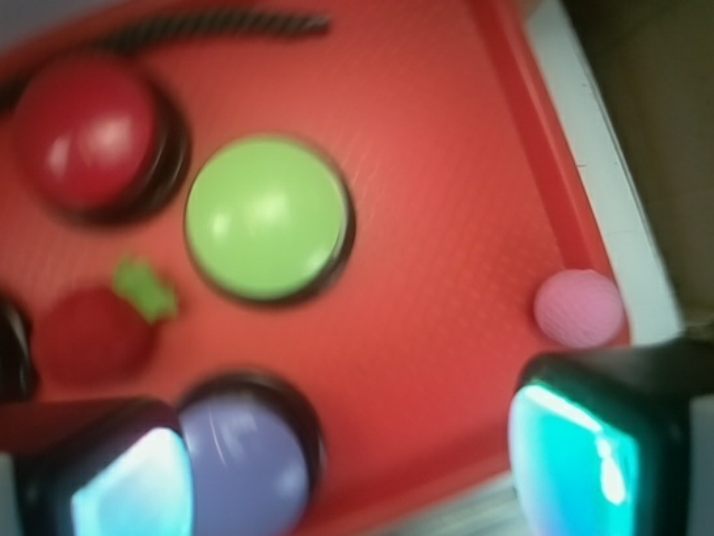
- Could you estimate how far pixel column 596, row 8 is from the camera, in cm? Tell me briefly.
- 22.7 centimeters from the camera.
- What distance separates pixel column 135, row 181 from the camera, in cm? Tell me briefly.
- 20.0 centimeters.
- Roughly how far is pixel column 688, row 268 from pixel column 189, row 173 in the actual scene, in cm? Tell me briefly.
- Approximately 28.4 centimeters.
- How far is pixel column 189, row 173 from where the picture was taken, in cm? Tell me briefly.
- 22.6 centimeters from the camera.
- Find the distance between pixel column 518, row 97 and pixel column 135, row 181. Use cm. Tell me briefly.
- Straight line: 19.9 centimeters.
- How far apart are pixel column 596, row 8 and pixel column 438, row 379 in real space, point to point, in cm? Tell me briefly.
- I'd say 22.2 centimeters.
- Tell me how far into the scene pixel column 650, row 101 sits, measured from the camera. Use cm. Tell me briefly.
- 22.3 centimeters, roughly.
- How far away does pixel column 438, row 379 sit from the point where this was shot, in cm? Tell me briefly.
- Its depth is about 23.0 centimeters.
